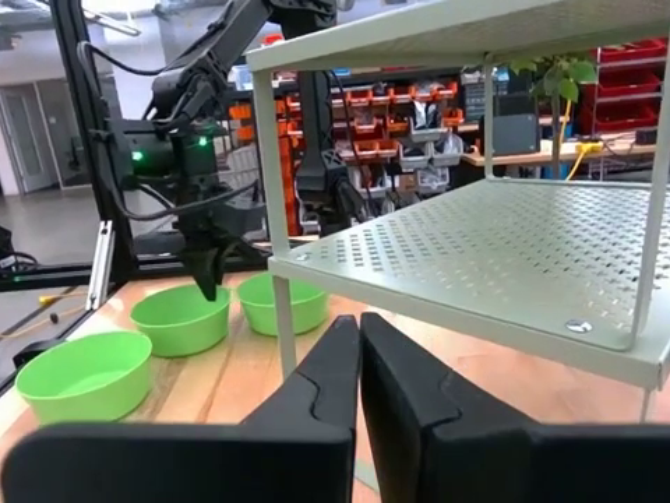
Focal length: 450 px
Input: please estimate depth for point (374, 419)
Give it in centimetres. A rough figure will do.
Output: 9 centimetres
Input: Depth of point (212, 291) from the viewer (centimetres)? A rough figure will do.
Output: 57 centimetres
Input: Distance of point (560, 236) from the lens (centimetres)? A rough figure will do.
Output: 32 centimetres
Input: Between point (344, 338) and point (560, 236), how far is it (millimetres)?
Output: 275 millimetres
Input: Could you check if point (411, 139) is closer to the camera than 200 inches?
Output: yes
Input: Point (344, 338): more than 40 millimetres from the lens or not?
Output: yes
